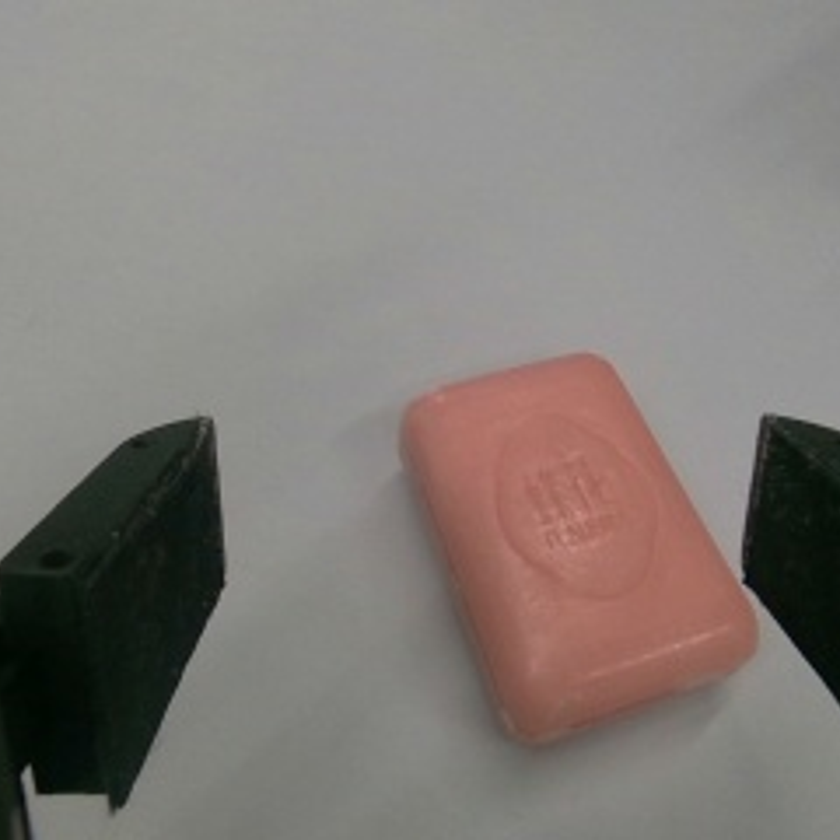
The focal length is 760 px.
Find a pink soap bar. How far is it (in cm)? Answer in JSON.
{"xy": [600, 589], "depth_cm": 14.4}
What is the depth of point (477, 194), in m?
0.24
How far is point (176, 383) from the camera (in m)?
0.20
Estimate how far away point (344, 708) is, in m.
0.16
